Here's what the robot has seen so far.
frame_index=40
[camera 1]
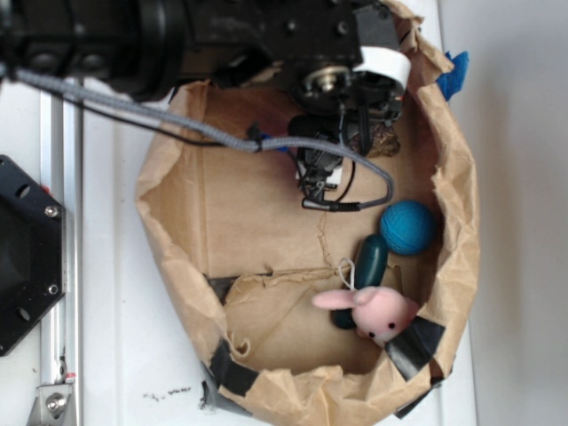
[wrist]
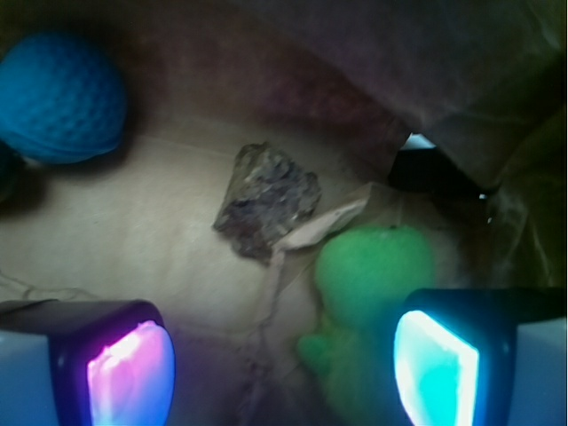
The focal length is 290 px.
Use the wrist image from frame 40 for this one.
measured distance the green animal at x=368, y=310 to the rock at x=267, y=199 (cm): 4.2
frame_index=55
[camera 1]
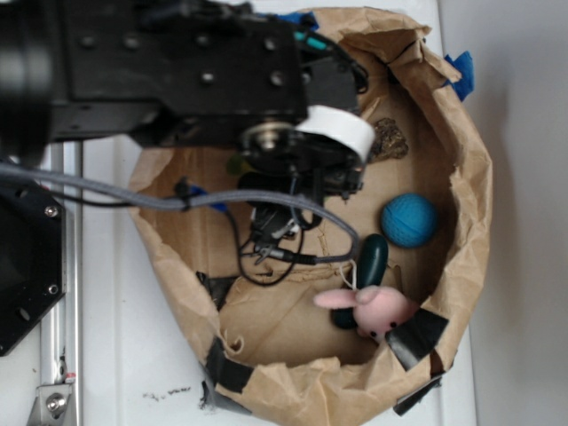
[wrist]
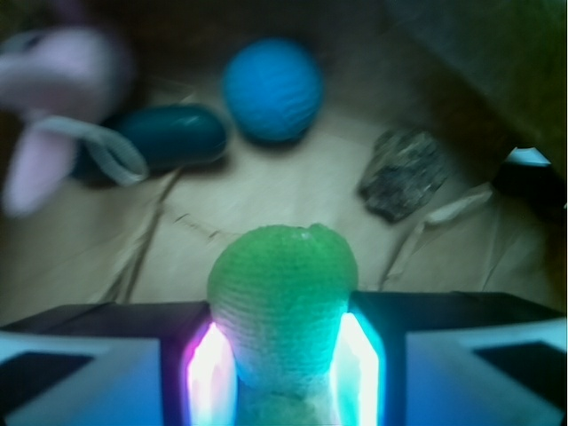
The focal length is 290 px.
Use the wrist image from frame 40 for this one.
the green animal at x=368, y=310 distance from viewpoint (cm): 7.8
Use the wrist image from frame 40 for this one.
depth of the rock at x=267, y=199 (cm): 8.8
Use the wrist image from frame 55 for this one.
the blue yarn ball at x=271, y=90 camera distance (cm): 11.0
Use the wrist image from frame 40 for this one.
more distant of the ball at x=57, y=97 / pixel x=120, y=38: pixel x=120, y=38
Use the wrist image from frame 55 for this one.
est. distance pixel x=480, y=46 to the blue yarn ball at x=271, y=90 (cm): 7.3
